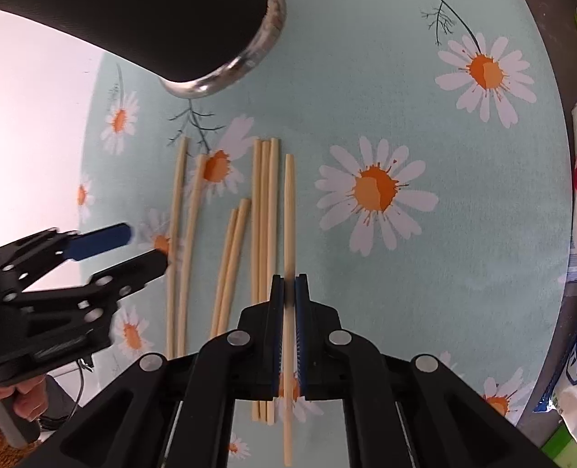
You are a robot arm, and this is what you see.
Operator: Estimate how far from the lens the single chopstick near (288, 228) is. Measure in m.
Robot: Its depth is about 0.149m.
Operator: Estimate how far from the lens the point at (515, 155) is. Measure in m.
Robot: Its depth is about 0.107m.
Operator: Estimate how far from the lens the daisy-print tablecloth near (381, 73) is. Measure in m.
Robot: Its depth is about 0.131m.
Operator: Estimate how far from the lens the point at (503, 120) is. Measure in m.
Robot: Its depth is about 0.107m.
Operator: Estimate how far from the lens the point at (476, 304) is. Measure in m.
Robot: Its depth is about 0.121m.
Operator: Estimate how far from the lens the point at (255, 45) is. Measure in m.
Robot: Its depth is about 0.151m.
